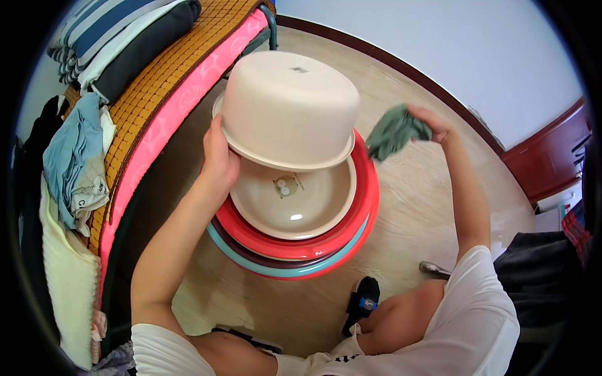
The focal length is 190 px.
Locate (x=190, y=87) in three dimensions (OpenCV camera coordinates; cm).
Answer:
(-22.7, -19.9, 29.5)

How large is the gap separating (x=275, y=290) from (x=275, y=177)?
16.32 inches

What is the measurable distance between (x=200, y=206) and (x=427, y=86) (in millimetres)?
1486

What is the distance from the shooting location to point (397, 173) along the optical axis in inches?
32.26

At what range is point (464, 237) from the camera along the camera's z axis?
286 millimetres

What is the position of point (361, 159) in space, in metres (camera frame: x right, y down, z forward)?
(0.150, -0.074, 0.497)

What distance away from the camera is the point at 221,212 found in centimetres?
41.2

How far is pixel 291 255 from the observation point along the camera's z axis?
385 mm

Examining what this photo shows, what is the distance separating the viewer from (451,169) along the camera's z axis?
35.3 centimetres

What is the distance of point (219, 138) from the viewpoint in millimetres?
291

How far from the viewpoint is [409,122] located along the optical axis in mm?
381

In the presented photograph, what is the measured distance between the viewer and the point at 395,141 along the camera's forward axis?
40.7cm

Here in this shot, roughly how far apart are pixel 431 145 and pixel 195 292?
1.366m

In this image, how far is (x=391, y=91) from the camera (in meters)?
0.994

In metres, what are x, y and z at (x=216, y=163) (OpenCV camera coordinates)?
(-0.139, -0.038, 0.279)
